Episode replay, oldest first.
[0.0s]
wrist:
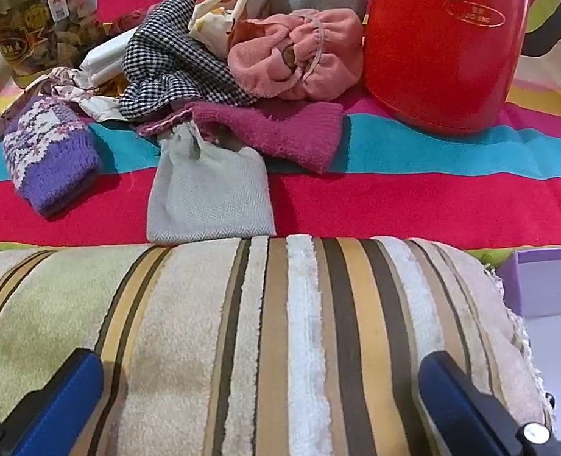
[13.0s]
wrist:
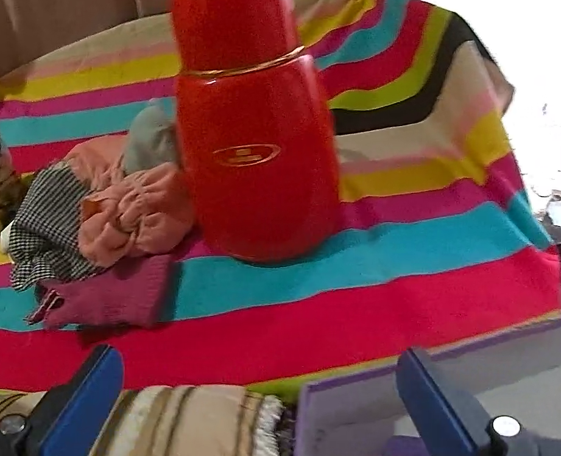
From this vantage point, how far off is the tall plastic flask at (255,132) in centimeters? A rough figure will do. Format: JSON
{"answer_cm": 25}
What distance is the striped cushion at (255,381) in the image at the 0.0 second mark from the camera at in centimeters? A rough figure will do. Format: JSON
{"answer_cm": 10}
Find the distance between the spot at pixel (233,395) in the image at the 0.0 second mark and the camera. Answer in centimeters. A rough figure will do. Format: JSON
{"answer_cm": 10}
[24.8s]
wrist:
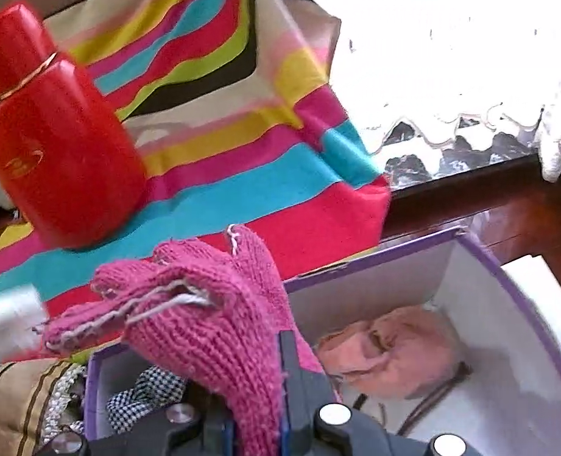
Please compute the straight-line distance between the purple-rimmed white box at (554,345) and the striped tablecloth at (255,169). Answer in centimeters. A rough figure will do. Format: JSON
{"answer_cm": 29}
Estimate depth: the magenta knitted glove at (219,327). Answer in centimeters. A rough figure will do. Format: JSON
{"answer_cm": 9}
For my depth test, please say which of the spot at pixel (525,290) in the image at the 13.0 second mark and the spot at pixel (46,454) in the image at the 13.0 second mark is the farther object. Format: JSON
{"answer": "spot at pixel (525,290) in the image at the 13.0 second mark"}
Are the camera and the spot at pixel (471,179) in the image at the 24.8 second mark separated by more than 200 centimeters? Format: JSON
{"answer": false}
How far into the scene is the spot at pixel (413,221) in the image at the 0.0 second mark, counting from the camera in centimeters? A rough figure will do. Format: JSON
{"answer_cm": 23}
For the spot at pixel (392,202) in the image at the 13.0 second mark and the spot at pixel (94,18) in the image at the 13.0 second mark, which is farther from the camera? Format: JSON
{"answer": "spot at pixel (94,18) in the image at the 13.0 second mark"}
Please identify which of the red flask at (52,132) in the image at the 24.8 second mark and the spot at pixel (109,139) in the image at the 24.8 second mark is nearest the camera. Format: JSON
{"answer": "red flask at (52,132) in the image at the 24.8 second mark"}
